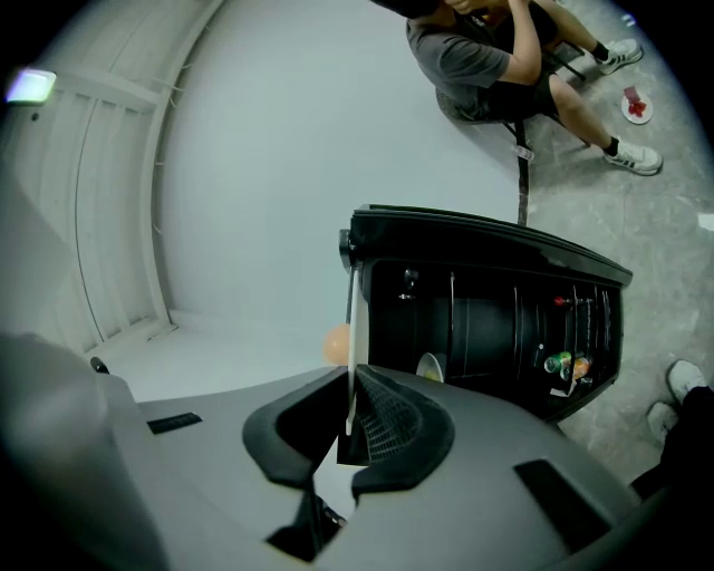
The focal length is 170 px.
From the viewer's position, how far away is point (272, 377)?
82.1 centimetres

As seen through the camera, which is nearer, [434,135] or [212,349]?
[434,135]

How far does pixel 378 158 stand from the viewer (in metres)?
0.715

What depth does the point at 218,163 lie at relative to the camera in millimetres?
742

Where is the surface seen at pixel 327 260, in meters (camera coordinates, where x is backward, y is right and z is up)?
(-0.874, -0.157, 0.127)

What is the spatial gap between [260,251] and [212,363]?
79.0 centimetres

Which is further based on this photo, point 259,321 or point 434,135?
point 259,321

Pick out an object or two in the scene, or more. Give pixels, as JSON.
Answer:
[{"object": "plate", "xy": [351, 325]}, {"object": "food", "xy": [333, 345]}]

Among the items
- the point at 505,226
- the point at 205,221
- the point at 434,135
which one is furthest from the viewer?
the point at 205,221

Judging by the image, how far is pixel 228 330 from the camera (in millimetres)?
1058

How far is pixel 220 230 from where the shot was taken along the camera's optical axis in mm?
864

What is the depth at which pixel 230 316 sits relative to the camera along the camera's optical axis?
1.024 m

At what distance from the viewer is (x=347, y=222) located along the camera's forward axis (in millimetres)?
814

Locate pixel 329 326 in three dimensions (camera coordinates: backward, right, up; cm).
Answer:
(-97.7, -16.4, -24.8)

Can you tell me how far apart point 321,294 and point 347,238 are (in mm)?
737

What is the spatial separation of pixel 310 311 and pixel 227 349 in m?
0.710

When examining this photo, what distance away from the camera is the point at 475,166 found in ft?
2.227

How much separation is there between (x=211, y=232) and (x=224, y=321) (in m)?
0.636
